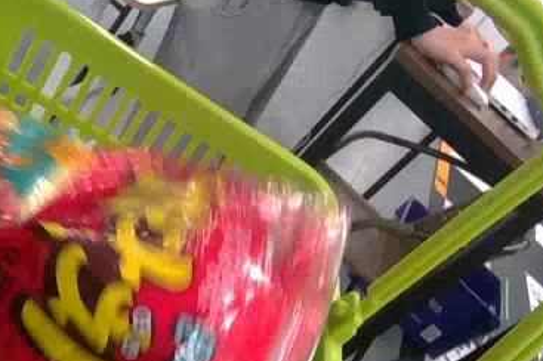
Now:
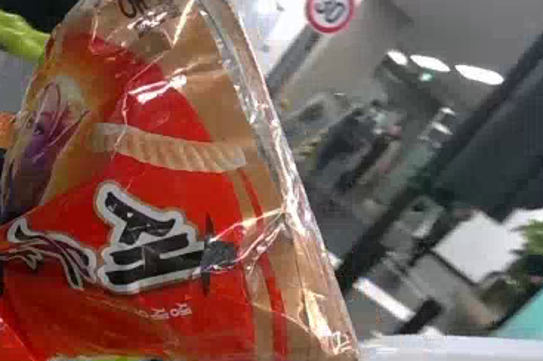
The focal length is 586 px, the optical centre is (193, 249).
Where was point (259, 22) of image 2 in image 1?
out of view
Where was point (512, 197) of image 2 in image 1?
out of view
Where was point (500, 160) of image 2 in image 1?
out of view
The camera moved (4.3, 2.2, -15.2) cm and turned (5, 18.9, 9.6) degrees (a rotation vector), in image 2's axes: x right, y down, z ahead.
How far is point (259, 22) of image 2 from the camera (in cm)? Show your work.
In image 1: out of view, so can't triangulate
Depth ≈ 805.5 cm
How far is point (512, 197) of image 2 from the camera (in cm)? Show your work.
In image 1: out of view, so can't triangulate
Depth ≈ 158.5 cm
